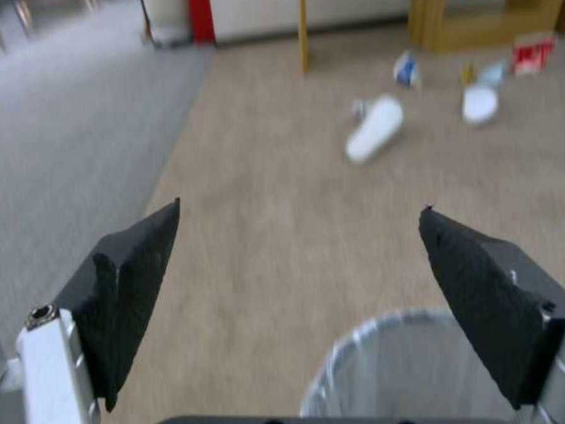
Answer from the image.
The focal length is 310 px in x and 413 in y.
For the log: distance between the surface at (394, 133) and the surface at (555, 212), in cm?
45.7
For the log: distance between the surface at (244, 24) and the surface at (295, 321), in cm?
177.0
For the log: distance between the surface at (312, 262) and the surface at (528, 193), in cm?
56.4
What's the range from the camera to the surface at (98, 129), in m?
1.366
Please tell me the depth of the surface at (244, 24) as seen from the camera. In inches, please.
78.2
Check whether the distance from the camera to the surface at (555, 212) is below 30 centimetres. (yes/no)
No
